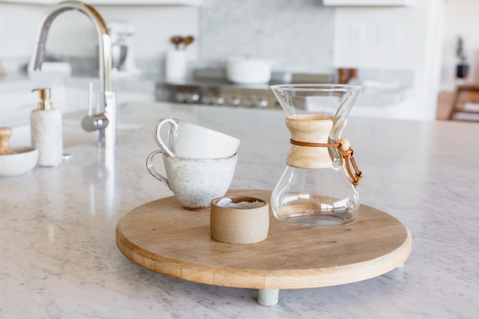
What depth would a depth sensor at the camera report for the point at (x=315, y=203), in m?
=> 1.44 meters
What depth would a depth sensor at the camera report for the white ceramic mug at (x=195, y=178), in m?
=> 1.46 meters
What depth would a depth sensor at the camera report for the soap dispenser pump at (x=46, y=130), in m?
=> 1.94 meters
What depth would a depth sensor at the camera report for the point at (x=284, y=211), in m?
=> 1.44 meters
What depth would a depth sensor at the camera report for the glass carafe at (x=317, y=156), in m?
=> 1.40 meters
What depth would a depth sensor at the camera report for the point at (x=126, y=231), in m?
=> 1.36 meters
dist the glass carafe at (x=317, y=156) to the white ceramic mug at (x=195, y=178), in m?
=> 0.20 meters
